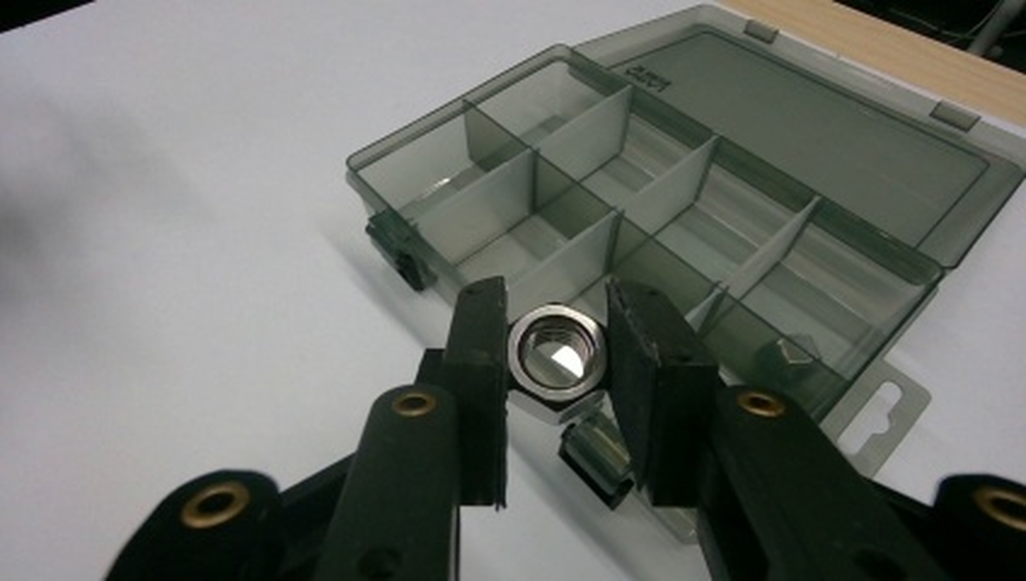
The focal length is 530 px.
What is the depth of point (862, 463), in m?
0.18
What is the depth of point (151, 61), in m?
0.34
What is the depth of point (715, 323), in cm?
19.4
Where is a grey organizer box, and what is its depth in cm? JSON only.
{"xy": [843, 211], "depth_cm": 19.9}
